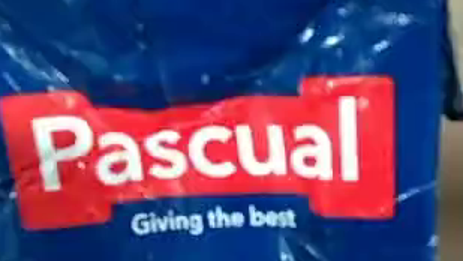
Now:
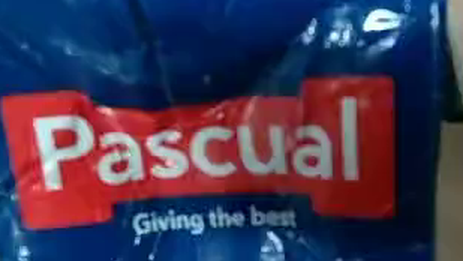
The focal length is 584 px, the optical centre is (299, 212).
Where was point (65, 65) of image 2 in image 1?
moved
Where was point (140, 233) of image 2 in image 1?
moved
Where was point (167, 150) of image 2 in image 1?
moved
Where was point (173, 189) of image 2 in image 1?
moved
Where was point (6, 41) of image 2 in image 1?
moved
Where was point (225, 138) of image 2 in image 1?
moved
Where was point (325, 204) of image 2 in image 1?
moved
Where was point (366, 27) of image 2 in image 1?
moved
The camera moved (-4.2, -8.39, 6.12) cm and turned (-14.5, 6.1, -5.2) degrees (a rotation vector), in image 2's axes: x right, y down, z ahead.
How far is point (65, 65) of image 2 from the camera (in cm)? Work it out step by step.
In image 1: it moved, so can't triangulate
Depth by eye ≈ 7.6 cm
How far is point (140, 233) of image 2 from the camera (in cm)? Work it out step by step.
In image 1: it moved, so can't triangulate
Depth by eye ≈ 8.3 cm
